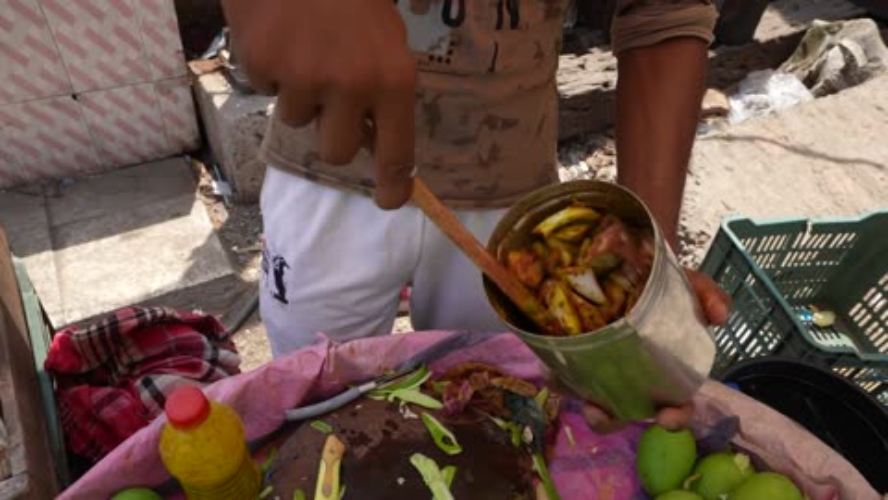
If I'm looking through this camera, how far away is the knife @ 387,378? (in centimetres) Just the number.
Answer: 104.9
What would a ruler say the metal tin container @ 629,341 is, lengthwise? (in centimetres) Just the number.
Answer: 19.1
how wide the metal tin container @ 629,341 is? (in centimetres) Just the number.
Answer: 12.4
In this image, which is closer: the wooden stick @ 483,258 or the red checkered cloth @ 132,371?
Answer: wooden stick
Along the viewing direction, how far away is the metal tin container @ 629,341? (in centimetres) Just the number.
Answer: 80.1
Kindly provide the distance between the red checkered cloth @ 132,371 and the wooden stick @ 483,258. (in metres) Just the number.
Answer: 0.555
